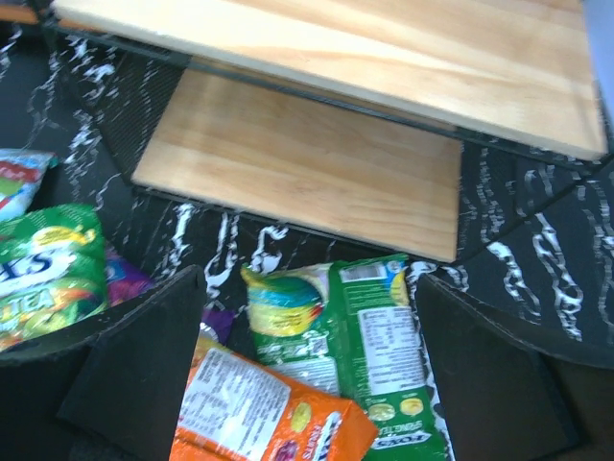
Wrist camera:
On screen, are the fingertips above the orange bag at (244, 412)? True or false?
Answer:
true
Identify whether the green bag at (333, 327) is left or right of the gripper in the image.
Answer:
right
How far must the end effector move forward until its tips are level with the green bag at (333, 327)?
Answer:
4.4 cm
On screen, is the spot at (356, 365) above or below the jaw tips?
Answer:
below
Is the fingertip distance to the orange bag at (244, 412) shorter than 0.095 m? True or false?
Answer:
false
